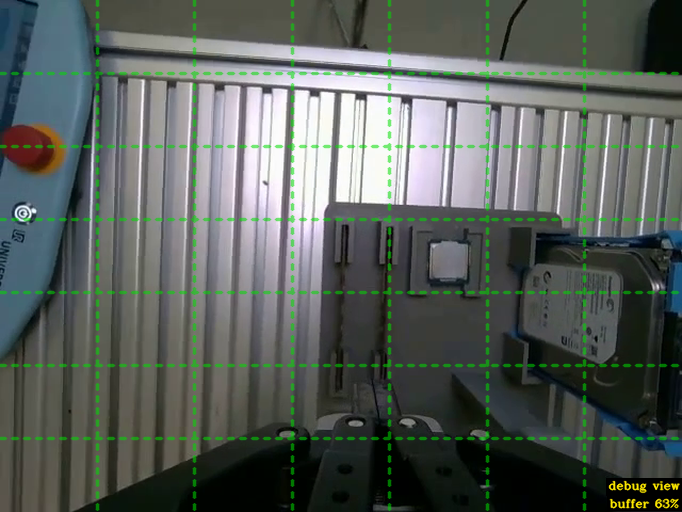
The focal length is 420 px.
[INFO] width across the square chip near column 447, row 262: 3.3 centimeters.
